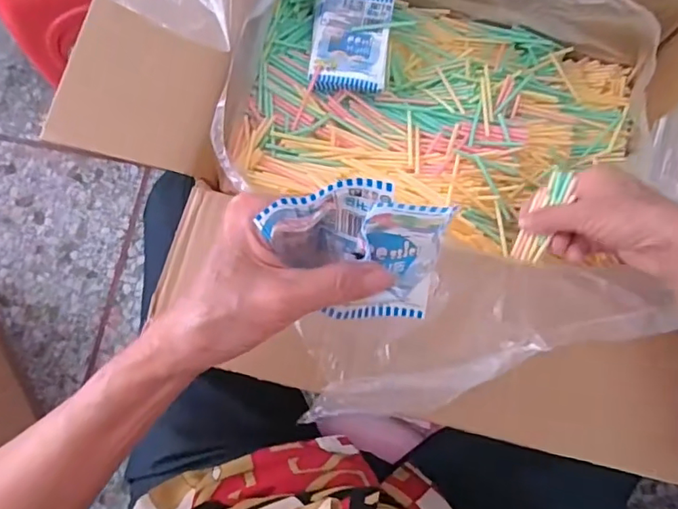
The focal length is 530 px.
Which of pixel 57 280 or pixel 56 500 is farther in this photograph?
pixel 57 280

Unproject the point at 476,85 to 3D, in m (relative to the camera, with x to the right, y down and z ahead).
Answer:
(0.136, -0.167, 0.519)

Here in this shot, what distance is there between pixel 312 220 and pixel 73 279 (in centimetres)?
98.2

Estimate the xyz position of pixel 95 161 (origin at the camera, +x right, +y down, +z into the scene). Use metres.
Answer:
(-0.527, -0.200, 1.114)

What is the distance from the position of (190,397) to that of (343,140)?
0.291 metres

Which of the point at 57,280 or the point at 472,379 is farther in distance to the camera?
the point at 57,280

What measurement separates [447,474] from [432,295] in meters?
0.256

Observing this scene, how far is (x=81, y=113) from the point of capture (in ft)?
1.340

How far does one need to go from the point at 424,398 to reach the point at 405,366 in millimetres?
28

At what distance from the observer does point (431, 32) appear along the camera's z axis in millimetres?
538

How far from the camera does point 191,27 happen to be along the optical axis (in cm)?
41.7

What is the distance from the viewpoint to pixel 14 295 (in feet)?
3.460

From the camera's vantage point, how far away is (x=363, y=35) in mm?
495

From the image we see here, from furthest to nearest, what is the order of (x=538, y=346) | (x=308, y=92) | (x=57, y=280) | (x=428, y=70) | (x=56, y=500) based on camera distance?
1. (x=57, y=280)
2. (x=428, y=70)
3. (x=308, y=92)
4. (x=538, y=346)
5. (x=56, y=500)

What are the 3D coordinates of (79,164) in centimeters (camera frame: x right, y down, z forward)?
(-56.0, -19.4, 111.1)

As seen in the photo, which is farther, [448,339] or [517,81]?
[517,81]

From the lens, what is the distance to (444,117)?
507mm

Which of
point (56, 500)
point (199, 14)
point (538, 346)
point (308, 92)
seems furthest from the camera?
point (308, 92)

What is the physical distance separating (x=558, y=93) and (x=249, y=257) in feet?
1.384

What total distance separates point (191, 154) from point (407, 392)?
24.3cm

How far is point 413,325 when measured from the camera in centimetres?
37.4

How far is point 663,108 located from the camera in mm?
476

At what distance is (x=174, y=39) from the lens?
1.347ft
